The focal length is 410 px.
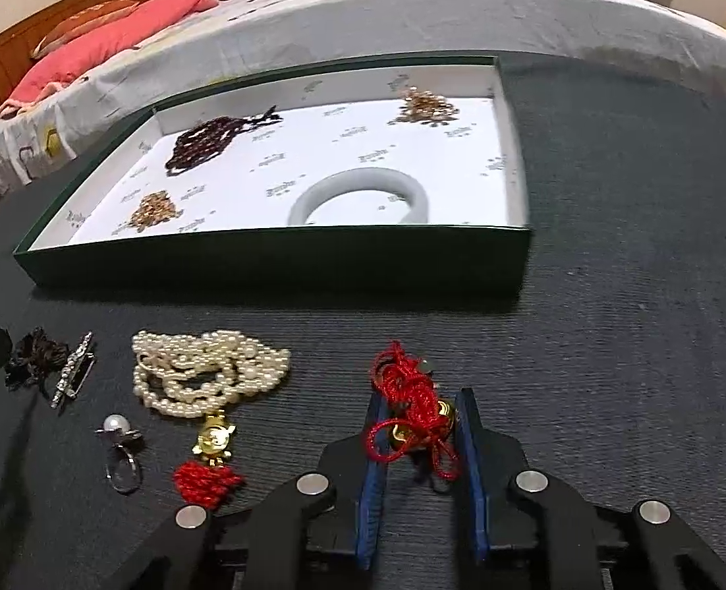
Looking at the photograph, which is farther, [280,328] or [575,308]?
[280,328]

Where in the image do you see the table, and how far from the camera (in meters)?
[681,359], 0.117 meters

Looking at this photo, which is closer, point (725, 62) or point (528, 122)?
point (528, 122)

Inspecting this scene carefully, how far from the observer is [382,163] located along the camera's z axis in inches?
9.05

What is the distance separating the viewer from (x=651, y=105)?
27.7cm

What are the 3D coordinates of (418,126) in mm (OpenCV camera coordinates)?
(34, -114, 255)

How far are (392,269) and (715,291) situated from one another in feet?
0.487

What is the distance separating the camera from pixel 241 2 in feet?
3.138

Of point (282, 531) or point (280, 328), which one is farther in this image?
point (280, 328)

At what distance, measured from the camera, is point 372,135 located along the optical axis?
0.846ft

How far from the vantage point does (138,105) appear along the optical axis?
591 millimetres

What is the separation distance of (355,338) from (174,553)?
0.108m

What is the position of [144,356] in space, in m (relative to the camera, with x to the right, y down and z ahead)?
(-0.096, 0.026, 0.156)

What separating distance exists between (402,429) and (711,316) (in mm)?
141

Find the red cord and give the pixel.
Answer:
(414, 422)

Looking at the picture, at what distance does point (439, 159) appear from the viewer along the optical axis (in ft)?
0.734

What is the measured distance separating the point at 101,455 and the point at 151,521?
43 mm

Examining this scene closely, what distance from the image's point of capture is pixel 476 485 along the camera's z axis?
0.238 feet

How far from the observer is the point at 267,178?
0.243m
